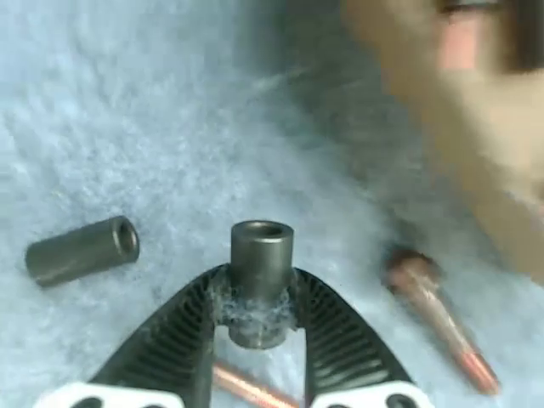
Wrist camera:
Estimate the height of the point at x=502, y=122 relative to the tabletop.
0.000 metres.
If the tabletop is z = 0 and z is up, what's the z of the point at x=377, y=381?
0.077 metres.
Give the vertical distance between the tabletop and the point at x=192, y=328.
0.061 metres.
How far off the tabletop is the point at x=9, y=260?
0.000 metres.
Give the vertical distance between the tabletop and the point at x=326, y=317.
0.057 metres.
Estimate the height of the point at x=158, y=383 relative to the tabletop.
0.079 metres.
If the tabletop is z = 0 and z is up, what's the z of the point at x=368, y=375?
0.075 metres.
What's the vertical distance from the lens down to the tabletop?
0.149 metres.
